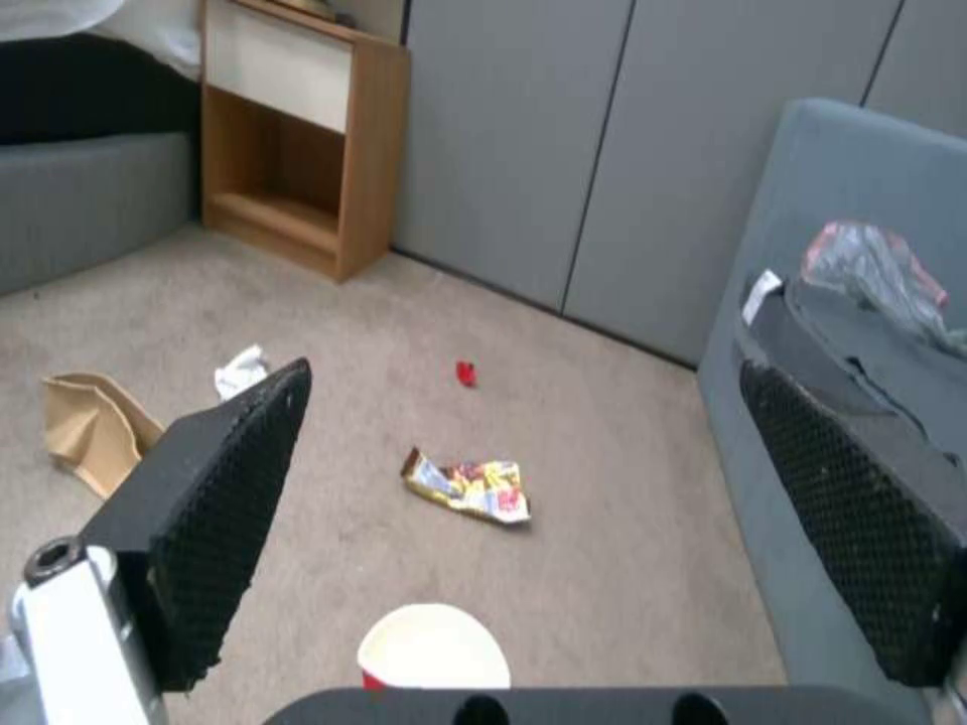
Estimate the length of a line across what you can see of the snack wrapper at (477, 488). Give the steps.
Real size ≈ 19.1 cm
Edges: (403, 478), (524, 495)
Size in pixels = √((524 − 403)² + (495 − 478)²) = 122 px
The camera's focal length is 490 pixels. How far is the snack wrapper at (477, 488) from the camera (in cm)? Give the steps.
Depth = focal length × real size ÷ size in pixels = 490 × 19.1 ÷ 122 = 76.7 cm
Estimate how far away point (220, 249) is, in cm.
125.7
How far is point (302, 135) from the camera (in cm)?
151.5
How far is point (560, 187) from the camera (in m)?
1.442
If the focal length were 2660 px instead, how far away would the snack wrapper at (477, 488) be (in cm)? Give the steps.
Depth = focal length × real size ÷ size in pixels = 2660 × 19.1 ÷ 122 = 416.4 cm
